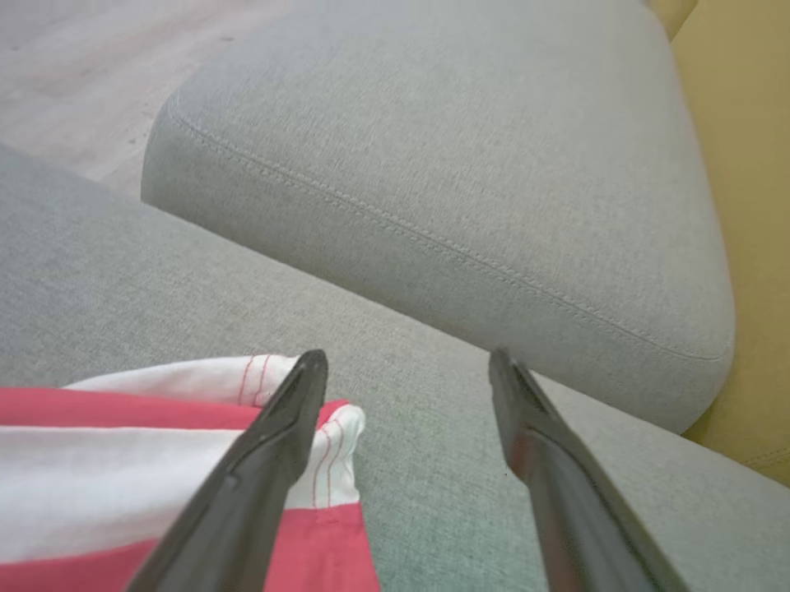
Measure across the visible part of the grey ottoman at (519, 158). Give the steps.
Actual size ≈ 50.5 cm
Edge pixels: (246, 39), (724, 247)
Apparent size = √((724 - 246)² + (247 - 39)²) = 521 px
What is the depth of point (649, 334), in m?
0.321
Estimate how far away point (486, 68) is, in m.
0.418
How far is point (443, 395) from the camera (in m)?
0.192
